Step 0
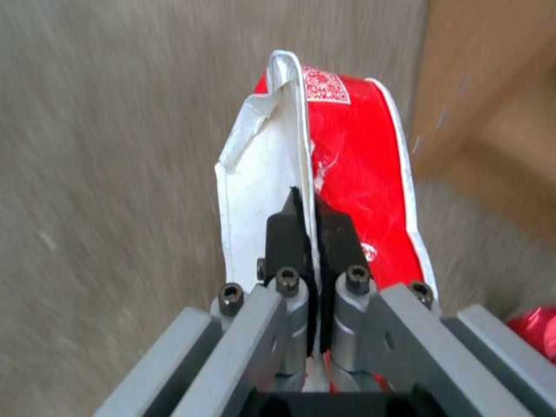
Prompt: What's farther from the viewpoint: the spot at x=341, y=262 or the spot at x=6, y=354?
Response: The spot at x=6, y=354.

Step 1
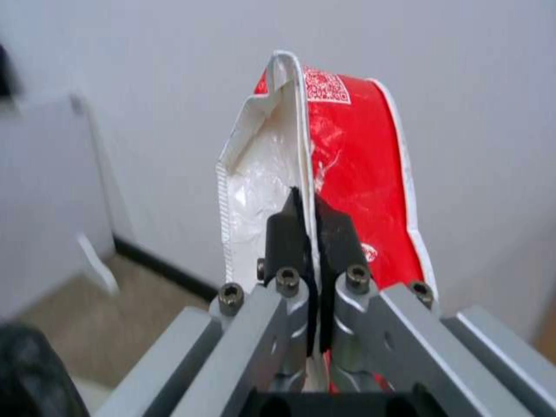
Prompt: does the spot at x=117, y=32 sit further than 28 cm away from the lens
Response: Yep.

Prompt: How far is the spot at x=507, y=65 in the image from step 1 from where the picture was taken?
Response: 37.7 cm.

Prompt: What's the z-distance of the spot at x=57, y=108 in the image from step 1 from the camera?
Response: 75.3 cm.

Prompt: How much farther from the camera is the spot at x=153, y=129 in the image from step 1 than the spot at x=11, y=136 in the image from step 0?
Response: 52.9 cm.

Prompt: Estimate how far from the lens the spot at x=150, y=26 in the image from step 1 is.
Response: 62.9 cm.

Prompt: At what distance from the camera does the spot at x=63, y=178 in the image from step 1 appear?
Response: 79.4 cm.

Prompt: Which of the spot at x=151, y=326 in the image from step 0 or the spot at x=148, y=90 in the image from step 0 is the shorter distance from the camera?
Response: The spot at x=151, y=326 in the image from step 0.

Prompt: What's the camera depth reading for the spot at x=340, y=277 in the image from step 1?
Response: 9.1 cm.

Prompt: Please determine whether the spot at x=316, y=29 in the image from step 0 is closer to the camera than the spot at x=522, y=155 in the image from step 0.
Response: Nope.

